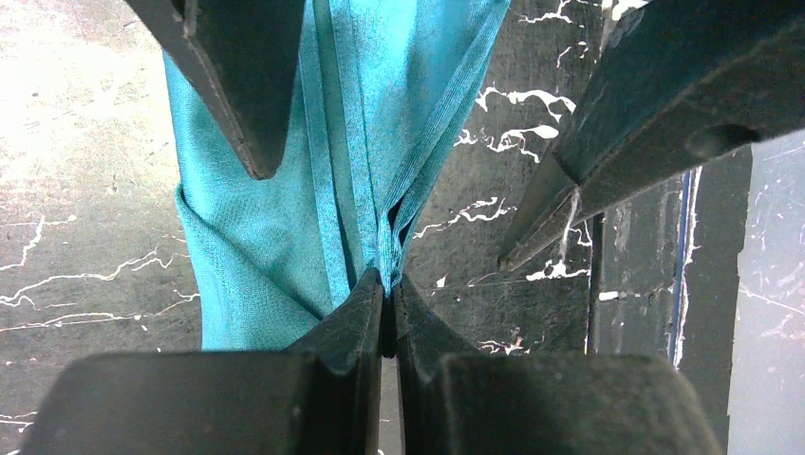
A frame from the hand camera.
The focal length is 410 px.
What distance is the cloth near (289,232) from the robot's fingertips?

approx. 0.058 metres

